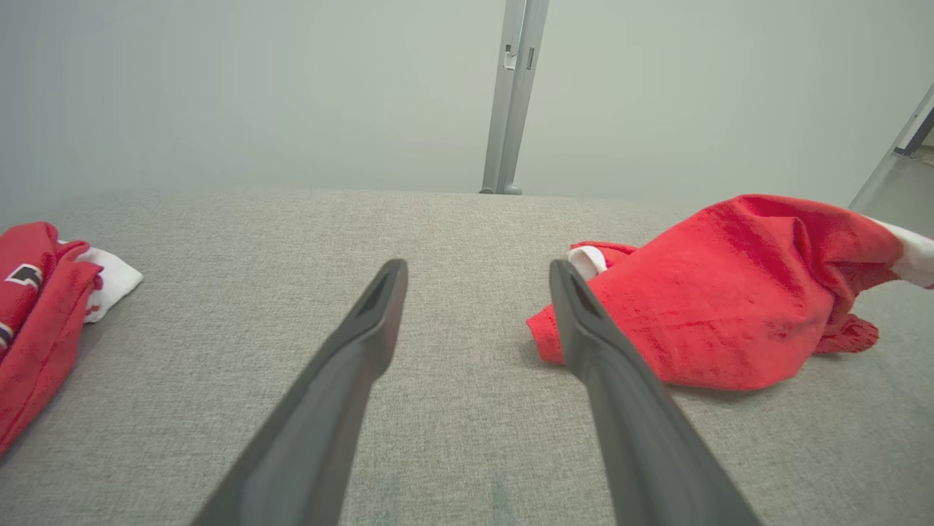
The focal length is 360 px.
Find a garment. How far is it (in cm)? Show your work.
Location: (727, 298)
Endpoints: (736, 198), (788, 377)
Apparent span = √((788 - 736)² + (377 - 198)²) = 186 px
True span ≈ 11.3 cm
Depth = focal length × true span / apparent span = 360 × 11.3 / 186 = 21.9 cm
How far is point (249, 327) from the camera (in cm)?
21.2
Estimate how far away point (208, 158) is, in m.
0.620
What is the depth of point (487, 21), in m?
0.571
